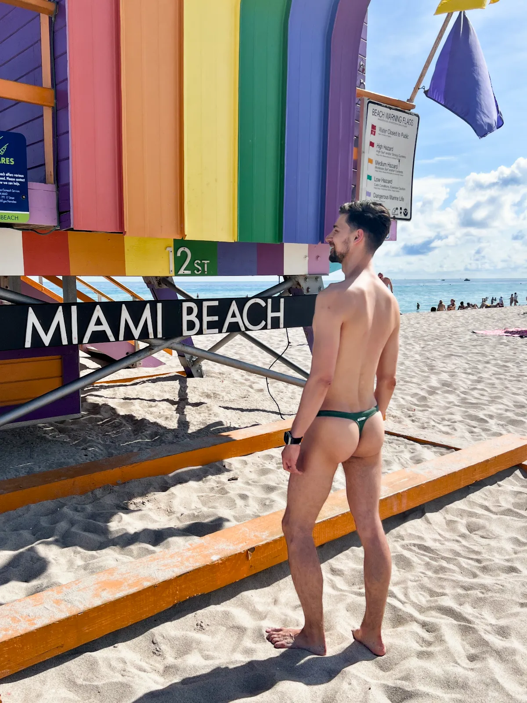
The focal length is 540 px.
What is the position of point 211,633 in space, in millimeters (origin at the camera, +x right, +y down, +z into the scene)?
(-258, 1408, 2713)

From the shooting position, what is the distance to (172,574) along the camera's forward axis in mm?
2768

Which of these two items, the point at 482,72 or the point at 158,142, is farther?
the point at 482,72

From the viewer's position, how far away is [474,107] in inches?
272

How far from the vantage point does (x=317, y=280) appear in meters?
5.93

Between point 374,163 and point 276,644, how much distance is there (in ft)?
16.2

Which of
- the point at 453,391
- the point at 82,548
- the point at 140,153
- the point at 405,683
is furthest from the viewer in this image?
the point at 453,391

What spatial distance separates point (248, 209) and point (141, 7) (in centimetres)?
173

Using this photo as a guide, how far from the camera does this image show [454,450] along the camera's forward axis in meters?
5.31

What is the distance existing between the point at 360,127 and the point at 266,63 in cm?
139

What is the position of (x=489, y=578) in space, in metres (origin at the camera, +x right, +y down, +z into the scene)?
(1.34, 1.35, 3.23)

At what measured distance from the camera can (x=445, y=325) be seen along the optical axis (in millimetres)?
18969

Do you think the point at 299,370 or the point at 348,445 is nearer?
the point at 348,445

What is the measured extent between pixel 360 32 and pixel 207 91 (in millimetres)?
1966

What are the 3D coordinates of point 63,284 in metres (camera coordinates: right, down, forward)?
(-2.07, -0.69, 5.63)

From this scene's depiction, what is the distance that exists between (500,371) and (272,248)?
6.06 metres

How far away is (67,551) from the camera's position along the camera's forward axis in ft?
10.9

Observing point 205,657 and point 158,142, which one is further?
point 158,142

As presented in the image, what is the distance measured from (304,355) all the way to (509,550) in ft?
28.7

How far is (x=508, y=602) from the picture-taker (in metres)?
2.96

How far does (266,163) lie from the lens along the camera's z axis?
16.3 ft

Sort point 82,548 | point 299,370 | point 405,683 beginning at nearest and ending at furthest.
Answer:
point 405,683 → point 82,548 → point 299,370

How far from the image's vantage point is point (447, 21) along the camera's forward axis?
6.46 metres
